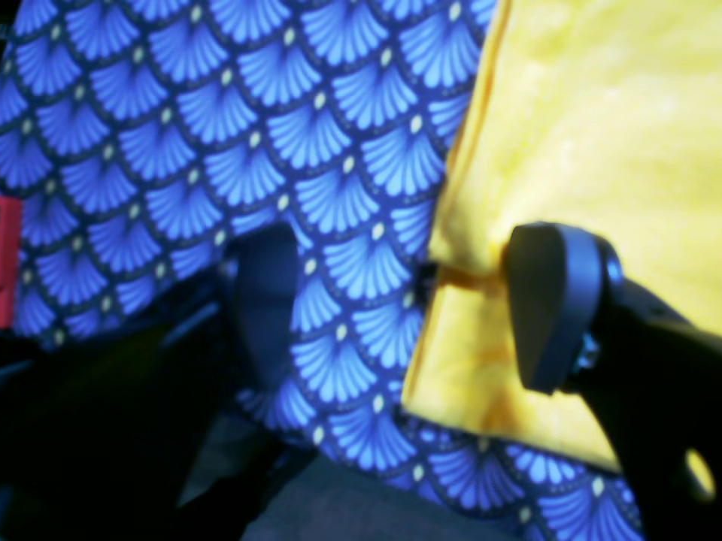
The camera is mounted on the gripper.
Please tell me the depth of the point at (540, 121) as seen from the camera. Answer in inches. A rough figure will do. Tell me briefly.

Looks like 5 inches.

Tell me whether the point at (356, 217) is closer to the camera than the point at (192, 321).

No

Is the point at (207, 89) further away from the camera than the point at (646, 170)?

Yes

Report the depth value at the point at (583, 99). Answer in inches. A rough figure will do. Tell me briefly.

About 5 inches.

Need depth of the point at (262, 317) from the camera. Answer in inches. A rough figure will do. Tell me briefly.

4 inches.

